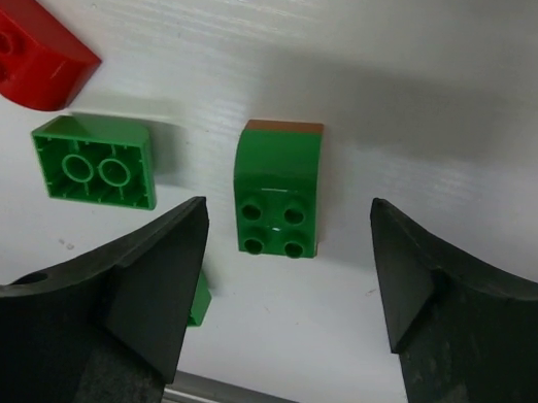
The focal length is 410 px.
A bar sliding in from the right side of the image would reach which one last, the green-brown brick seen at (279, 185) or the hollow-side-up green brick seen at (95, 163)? the hollow-side-up green brick
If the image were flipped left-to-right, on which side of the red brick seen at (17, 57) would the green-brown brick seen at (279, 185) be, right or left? left
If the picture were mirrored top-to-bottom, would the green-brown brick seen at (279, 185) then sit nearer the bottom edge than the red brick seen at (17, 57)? no
